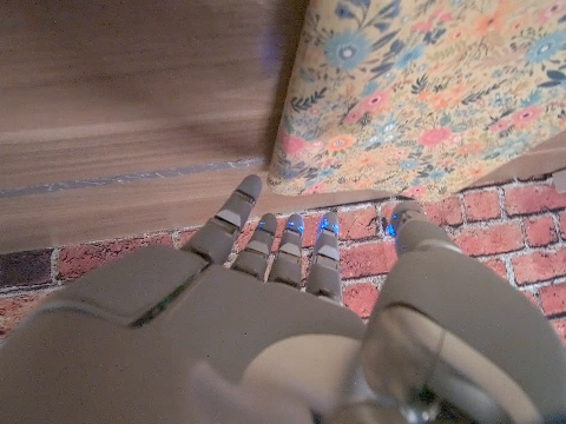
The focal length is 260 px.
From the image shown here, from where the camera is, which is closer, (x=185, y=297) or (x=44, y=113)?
(x=185, y=297)

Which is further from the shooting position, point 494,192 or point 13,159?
point 494,192

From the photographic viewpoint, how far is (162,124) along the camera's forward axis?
0.586ft

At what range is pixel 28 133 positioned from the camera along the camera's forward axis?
0.173 m

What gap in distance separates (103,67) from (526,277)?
74.1 centimetres

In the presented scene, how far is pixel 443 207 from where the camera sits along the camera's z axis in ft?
1.738

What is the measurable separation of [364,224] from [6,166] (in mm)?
479

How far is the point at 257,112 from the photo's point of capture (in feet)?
0.583

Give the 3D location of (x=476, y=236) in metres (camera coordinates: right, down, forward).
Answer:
(0.418, 0.048, 0.522)

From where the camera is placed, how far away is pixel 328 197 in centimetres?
44.9

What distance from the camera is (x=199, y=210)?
39.8 centimetres

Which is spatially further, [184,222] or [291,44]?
[184,222]

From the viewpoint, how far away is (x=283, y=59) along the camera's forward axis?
136 mm

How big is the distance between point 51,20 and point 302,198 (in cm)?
34.6

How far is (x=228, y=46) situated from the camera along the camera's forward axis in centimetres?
12.6

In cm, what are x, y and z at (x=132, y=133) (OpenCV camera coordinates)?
(-9.7, -4.7, 18.6)

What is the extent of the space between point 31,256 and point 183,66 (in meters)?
0.540
